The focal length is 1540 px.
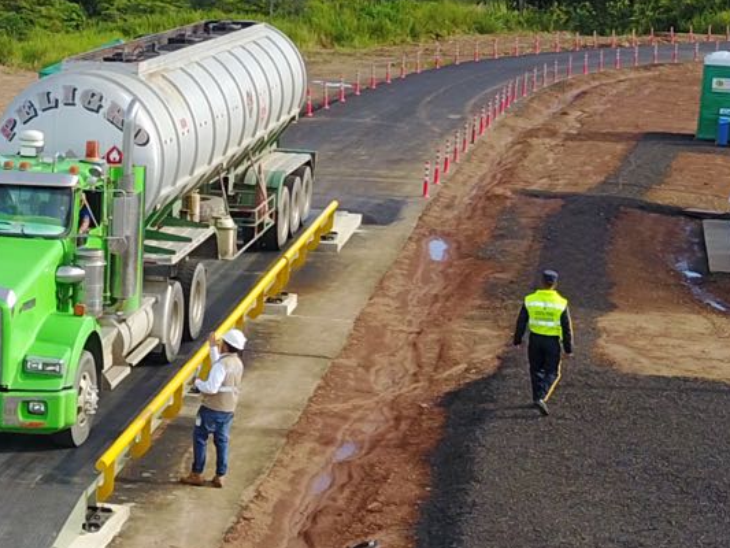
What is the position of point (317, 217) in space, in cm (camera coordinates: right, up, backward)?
(-85, 101, -2742)

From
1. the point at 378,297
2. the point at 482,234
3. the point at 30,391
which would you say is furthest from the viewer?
the point at 482,234

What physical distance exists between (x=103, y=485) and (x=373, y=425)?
15.0 ft

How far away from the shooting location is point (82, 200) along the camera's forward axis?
53.8 ft

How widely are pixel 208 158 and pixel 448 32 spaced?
49263 millimetres

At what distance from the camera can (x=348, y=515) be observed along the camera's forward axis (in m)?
15.8

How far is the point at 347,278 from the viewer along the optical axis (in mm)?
25880

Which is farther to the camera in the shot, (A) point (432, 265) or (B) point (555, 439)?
(A) point (432, 265)

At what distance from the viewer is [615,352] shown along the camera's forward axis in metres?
20.6

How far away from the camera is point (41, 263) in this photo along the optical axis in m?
15.6

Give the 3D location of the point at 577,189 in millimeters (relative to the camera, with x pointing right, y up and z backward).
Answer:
(4841, 1921, -34854)

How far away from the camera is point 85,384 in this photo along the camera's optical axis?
1565cm

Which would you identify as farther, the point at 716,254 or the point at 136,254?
the point at 716,254

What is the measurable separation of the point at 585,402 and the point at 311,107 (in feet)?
91.9

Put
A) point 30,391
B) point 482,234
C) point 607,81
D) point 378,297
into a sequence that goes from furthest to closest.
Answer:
1. point 607,81
2. point 482,234
3. point 378,297
4. point 30,391

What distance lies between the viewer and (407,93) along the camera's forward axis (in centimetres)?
4901

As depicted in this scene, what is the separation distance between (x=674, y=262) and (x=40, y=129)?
13.5 m

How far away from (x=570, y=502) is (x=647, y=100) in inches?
1531

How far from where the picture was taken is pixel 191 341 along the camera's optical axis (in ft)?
64.2

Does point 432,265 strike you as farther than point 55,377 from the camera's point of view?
Yes

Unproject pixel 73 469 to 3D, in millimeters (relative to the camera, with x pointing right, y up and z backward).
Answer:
(-2846, -1906, -15138)

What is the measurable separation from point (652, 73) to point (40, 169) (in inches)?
1831

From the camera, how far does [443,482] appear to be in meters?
16.0
